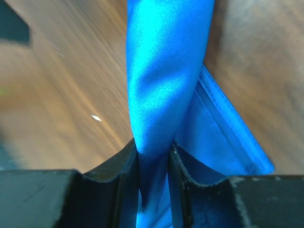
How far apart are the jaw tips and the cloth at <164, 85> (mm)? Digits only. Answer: 59
